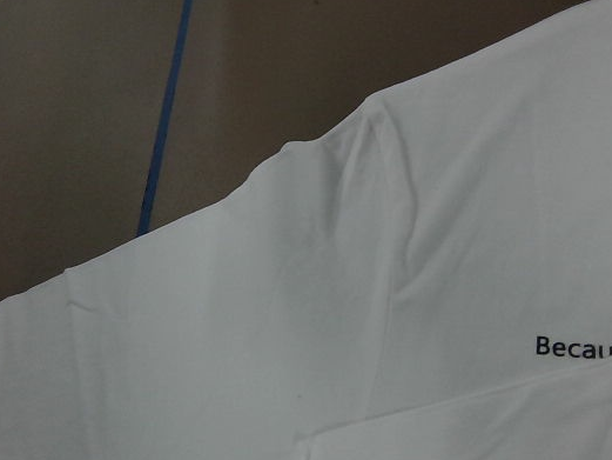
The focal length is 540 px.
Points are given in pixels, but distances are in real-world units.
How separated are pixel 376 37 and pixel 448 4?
1.90 inches

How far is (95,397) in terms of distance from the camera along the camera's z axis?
0.361m

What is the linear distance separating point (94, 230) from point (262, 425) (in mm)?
204

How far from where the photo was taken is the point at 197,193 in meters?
0.379

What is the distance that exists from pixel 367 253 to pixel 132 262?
0.574 ft

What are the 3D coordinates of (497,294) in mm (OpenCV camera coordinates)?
(96, 32, 267)

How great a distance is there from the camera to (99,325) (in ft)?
1.247

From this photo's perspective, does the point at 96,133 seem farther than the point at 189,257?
Yes

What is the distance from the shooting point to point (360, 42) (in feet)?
1.171

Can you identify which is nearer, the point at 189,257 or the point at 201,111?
the point at 189,257

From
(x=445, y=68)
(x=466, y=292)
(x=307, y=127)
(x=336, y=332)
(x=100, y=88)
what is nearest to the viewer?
(x=466, y=292)

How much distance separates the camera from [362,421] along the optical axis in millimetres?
277

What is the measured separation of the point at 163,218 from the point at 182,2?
7.45 inches

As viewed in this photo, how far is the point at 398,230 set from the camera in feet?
0.991

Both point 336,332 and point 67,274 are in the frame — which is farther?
point 67,274

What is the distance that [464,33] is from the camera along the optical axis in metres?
0.323

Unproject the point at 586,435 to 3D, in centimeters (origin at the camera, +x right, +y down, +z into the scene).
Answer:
(12.3, 9.0, 23.1)

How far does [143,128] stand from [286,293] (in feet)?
0.627

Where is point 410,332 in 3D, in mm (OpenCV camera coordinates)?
(55, 53, 281)

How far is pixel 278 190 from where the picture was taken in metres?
0.348

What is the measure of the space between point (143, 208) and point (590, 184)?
0.953 feet

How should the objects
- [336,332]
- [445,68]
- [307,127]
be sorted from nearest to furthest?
[336,332], [445,68], [307,127]

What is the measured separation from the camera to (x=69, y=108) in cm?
47.5
